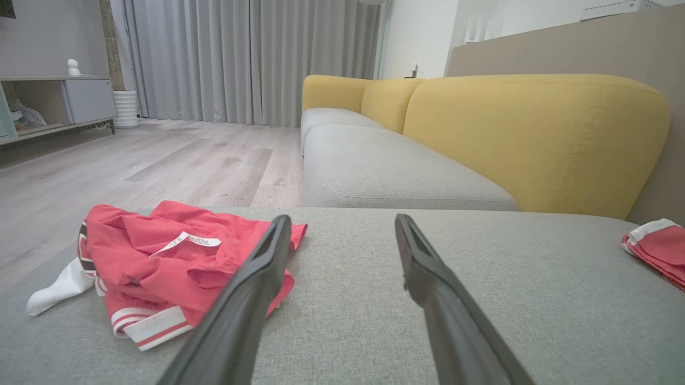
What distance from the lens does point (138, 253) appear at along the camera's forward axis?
0.765ft

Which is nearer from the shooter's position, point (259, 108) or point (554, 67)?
point (554, 67)

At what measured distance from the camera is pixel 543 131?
691 millimetres

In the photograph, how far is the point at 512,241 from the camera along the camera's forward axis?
1.235ft

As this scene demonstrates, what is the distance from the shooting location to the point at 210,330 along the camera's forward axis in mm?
58

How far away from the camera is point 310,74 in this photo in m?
3.30

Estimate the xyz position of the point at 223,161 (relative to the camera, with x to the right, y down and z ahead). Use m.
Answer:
(-0.850, -0.306, 1.844)

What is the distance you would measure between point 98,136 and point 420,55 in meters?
2.85

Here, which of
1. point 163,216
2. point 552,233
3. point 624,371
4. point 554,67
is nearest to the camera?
point 624,371

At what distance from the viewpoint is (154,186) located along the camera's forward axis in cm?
135.8

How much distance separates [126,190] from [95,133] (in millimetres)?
1606

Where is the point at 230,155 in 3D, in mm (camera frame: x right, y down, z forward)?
(-861, -370, 1986)

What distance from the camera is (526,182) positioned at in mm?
734

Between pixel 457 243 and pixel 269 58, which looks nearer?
pixel 457 243

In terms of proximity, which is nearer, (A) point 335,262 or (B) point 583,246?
(A) point 335,262

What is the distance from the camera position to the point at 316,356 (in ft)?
0.64

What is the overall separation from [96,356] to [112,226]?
0.377 feet

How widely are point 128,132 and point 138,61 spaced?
1.17 m

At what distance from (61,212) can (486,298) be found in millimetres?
1554

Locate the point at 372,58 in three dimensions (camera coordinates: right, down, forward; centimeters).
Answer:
(38.2, -189.2, 334.5)

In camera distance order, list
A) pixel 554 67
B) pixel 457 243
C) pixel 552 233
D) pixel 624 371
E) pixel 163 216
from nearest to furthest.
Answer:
1. pixel 624 371
2. pixel 163 216
3. pixel 457 243
4. pixel 552 233
5. pixel 554 67

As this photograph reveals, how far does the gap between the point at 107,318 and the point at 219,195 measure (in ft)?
3.93

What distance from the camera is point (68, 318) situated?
209 millimetres
